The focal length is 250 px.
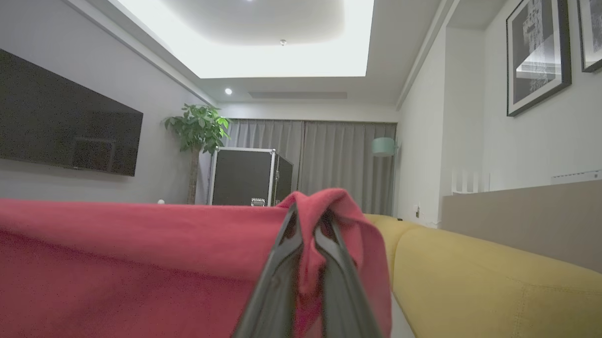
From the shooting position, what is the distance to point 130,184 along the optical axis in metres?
2.671

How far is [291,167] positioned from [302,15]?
1.834 meters

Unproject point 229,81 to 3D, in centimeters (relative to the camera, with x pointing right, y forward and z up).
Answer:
(-100.1, 356.5, 123.0)

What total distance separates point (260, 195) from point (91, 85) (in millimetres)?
1836

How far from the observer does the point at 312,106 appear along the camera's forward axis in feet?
12.811

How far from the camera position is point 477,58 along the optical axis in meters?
1.762

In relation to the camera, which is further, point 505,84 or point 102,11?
point 102,11

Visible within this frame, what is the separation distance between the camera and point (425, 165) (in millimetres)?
2060

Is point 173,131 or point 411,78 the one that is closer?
point 411,78

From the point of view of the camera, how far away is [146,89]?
112.62 inches

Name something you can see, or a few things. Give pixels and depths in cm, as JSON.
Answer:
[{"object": "yellow sofa", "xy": [486, 288], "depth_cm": 51.0}]

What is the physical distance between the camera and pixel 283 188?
3.123m

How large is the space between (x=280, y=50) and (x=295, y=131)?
1344 millimetres

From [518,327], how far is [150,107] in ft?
11.375

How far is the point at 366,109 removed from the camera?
3.731 m

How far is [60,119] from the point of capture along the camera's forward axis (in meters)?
1.946

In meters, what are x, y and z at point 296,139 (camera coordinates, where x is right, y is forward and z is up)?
(-0.069, 3.920, 0.467)

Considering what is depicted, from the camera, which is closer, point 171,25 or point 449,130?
point 449,130
